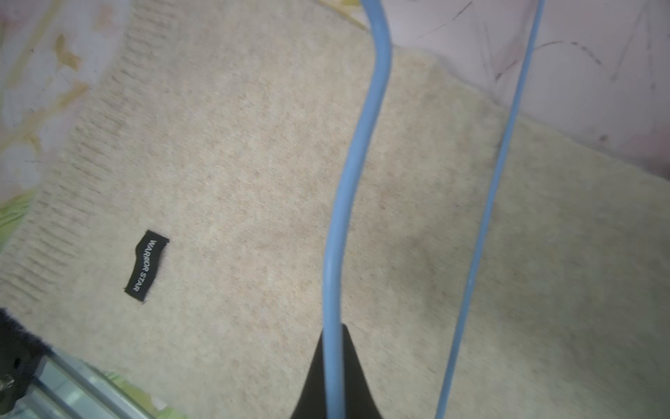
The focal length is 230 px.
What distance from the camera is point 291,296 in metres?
0.155

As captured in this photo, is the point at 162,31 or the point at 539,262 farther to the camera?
the point at 162,31

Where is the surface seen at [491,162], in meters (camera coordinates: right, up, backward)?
(0.096, 0.025, -0.142)

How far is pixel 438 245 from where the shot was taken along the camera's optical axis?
145 mm

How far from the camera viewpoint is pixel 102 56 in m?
0.215

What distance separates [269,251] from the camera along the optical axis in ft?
0.521

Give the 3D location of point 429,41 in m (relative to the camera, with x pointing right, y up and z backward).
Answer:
(0.073, 0.114, -0.175)

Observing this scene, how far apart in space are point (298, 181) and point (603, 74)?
0.711 ft

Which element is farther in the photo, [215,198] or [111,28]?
[111,28]

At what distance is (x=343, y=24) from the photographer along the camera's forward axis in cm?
15.5

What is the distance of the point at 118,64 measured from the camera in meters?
0.181

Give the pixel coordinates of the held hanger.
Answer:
(339, 224)

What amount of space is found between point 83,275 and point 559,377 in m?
0.318

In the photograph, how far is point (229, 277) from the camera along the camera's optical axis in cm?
16.2

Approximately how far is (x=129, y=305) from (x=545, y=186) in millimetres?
285

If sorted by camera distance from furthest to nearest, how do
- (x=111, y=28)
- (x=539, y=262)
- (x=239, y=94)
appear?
1. (x=111, y=28)
2. (x=239, y=94)
3. (x=539, y=262)

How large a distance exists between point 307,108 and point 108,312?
19.9 cm

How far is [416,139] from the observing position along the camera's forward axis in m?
0.147
